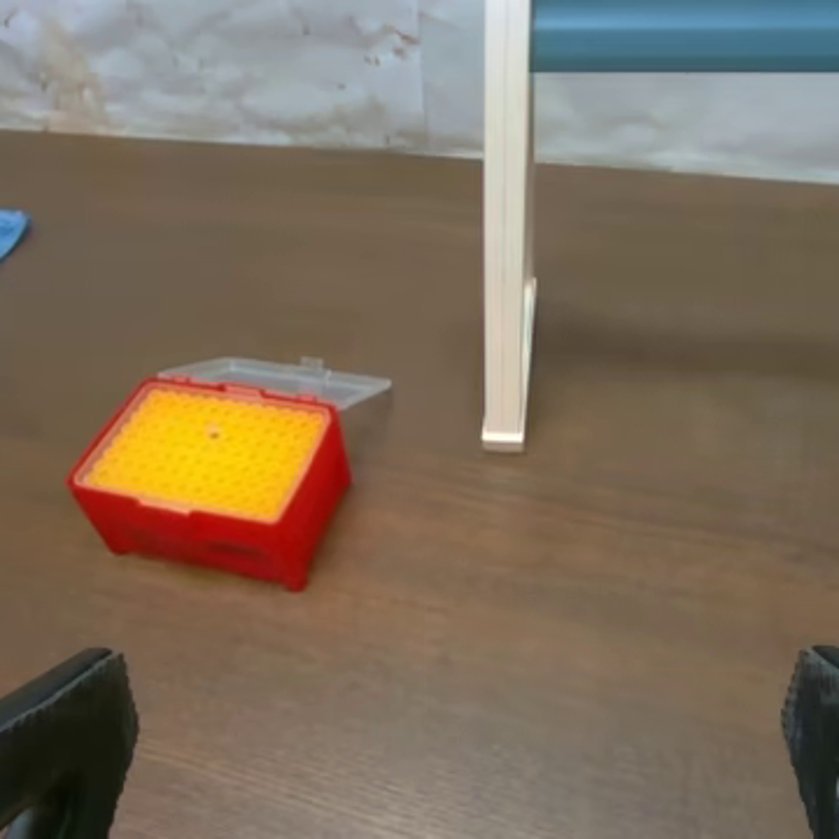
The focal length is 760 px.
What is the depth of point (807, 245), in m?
0.603
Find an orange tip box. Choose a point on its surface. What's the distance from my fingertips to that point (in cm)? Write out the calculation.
Where the fingertips would meet: at (459, 657), depth ≈ 9.9 cm
Orange tip box: at (210, 481), depth ≈ 38.7 cm
Forward = object depth - fingertip depth = 38.7 - 9.9 = 28.8 cm
Right of the fingertips ≈ -12.5 cm
Down from the fingertips ≈ -0.1 cm
Distance = √(forward² + right² + down²) = √(28.8² + (-12.5)² + (-0.1)²) = 31.4 cm
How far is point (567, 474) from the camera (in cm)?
45.2
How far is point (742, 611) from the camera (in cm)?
38.1
